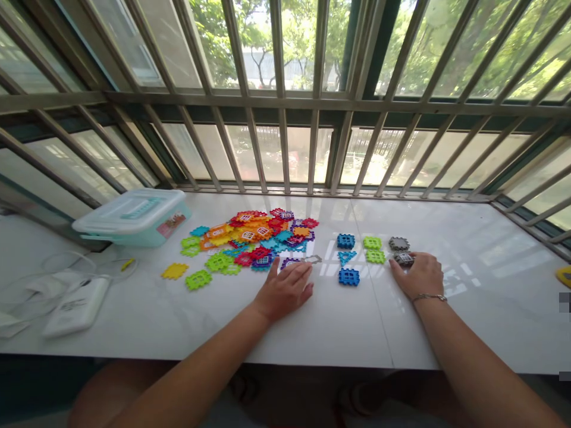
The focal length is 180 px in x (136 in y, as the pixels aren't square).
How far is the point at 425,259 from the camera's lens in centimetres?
43.0

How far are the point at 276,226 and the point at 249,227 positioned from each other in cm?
8.7

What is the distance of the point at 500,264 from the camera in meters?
0.709

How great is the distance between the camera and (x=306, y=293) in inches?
15.80

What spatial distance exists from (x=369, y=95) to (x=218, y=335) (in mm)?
836

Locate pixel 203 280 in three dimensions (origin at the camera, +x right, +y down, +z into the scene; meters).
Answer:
(-0.207, 0.226, 0.496)

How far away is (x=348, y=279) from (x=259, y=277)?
233mm

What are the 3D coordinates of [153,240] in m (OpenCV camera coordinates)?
(-0.380, 0.105, 0.587)

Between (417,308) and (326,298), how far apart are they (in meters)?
0.204

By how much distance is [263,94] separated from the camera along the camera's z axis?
531 millimetres

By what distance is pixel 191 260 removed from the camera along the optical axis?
559 millimetres

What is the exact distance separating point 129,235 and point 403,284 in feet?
2.373

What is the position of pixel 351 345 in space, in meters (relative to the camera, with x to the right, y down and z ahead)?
(0.136, 0.354, 0.353)

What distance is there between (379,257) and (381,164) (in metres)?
5.403

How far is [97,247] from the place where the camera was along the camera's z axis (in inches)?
24.38

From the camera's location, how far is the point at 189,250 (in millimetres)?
588

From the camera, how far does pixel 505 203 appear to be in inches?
26.47

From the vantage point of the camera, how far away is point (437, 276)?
1.307ft
